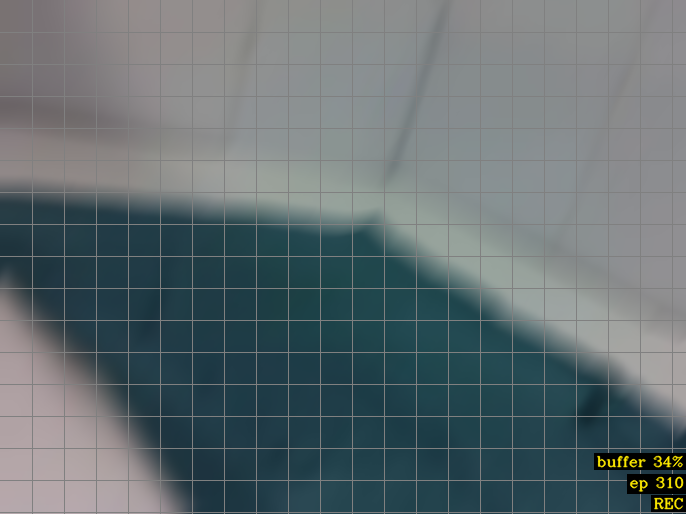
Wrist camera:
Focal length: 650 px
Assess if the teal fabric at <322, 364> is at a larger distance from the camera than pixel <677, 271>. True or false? False.
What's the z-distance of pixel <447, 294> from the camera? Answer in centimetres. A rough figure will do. 72 cm from the camera.
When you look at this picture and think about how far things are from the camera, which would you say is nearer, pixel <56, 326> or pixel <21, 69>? Closer: pixel <56, 326>
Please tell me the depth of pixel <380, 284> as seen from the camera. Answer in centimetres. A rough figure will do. Looks like 68 cm.
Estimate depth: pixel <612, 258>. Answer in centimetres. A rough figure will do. Roughly 99 cm from the viewpoint.
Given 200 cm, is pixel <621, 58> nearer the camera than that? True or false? True.
